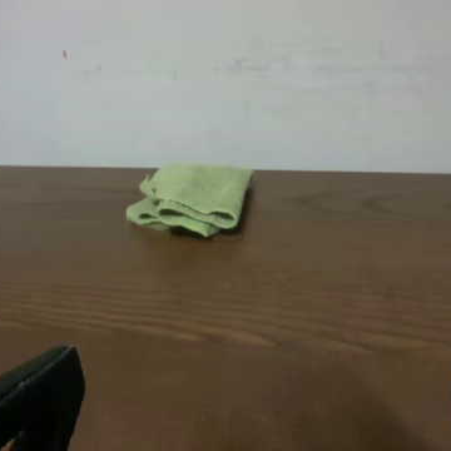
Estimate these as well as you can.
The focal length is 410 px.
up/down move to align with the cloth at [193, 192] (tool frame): down 10.2 centimeters
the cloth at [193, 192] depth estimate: 47.8 centimeters
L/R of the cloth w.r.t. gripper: left
